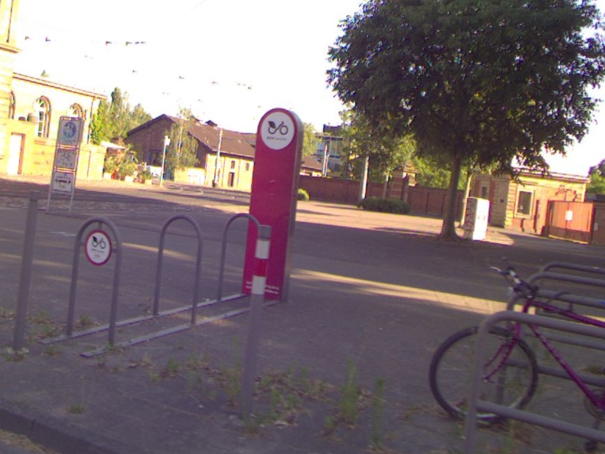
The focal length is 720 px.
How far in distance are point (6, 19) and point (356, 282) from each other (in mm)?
28280

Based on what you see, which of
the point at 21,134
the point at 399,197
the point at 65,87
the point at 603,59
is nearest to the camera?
the point at 603,59

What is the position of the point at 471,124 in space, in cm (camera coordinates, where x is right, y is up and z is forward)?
(468, 281, 2126)

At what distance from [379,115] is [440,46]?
8.89 feet

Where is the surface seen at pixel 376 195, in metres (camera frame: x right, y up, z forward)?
(5.84, 2.55, 60.11)

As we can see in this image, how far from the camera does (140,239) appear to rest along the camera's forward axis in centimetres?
1263

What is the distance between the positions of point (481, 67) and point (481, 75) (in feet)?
0.68

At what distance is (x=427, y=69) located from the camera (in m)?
21.7

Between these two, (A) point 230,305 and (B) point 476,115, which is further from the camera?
(B) point 476,115

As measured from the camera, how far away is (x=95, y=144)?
47.5m

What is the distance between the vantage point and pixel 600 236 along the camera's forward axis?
35.5m

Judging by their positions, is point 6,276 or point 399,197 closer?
point 6,276

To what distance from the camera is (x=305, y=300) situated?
8397 mm

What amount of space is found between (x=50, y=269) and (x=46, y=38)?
2041cm

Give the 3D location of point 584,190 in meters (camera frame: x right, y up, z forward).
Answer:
(16.60, 2.20, 46.25)

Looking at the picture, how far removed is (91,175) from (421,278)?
3160 cm

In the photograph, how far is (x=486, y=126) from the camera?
74.2 feet

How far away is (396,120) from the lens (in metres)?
23.3

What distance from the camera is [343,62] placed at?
22.9m

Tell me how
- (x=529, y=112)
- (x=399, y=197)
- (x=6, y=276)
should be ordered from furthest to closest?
(x=399, y=197) → (x=529, y=112) → (x=6, y=276)

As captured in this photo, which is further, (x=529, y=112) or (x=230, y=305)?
(x=529, y=112)

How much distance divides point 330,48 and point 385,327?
16546 mm

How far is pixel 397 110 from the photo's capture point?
22.7m
